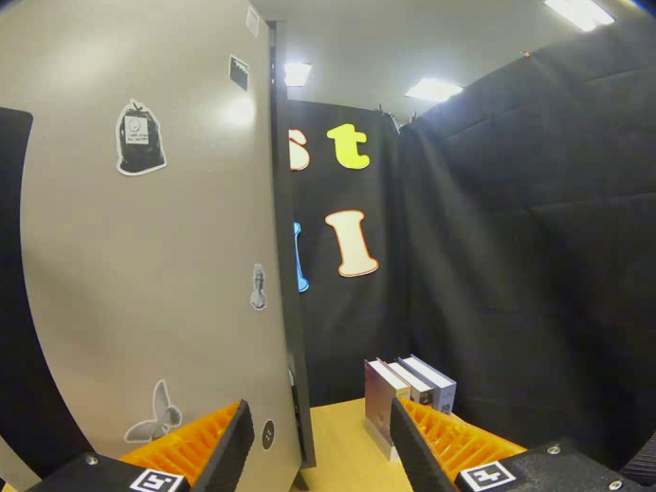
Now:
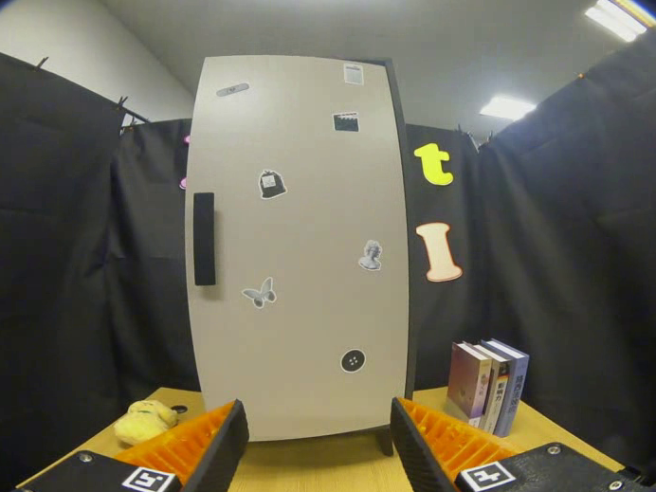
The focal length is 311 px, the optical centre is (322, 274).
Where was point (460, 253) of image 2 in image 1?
[376, 244]
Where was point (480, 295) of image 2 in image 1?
[399, 290]
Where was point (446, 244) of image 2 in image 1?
[359, 234]
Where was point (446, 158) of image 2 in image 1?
[363, 140]
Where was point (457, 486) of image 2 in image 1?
on the gripper
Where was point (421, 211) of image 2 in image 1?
[330, 197]
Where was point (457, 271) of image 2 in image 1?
[373, 264]
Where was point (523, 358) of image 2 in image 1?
[448, 386]
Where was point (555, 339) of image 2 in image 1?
[486, 340]
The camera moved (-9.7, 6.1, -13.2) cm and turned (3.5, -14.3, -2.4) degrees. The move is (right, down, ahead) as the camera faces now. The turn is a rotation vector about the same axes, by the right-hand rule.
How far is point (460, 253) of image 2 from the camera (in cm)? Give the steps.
In image 1: (376, 244)
Lens distortion: too large to triangulate
Depth ≈ 139.5 cm
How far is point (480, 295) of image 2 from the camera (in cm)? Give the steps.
In image 1: (399, 290)
Lens distortion: too large to triangulate
Depth ≈ 134.0 cm
